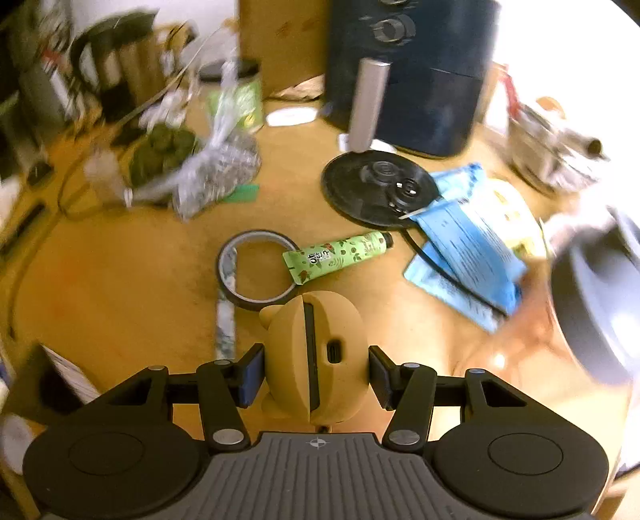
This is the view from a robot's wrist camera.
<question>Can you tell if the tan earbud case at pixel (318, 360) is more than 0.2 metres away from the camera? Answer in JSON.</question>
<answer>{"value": false}</answer>
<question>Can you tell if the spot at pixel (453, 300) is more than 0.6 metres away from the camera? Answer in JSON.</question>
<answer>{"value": false}</answer>
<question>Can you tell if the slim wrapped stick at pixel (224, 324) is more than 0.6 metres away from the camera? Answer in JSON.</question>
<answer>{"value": false}</answer>
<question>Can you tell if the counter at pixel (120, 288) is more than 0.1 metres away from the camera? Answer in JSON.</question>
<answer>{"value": true}</answer>
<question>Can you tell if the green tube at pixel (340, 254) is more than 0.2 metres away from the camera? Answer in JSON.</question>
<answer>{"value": true}</answer>
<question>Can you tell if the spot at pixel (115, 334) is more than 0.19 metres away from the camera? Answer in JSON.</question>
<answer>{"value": true}</answer>
